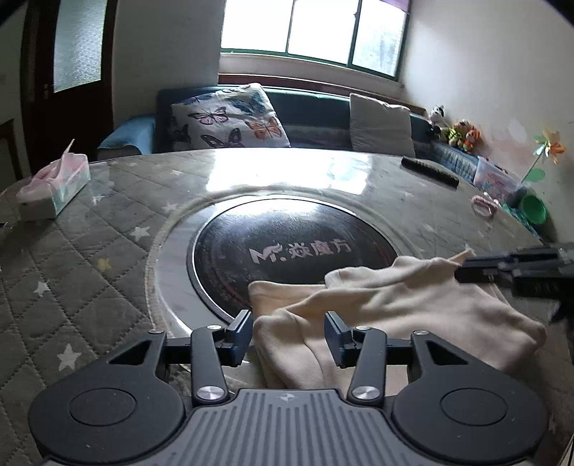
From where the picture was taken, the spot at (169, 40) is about 121.7 cm away.
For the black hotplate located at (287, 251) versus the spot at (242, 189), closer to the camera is the black hotplate located at (287, 251).
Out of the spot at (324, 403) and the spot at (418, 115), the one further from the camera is the spot at (418, 115).
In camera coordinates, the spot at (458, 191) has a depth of 53.8 cm.
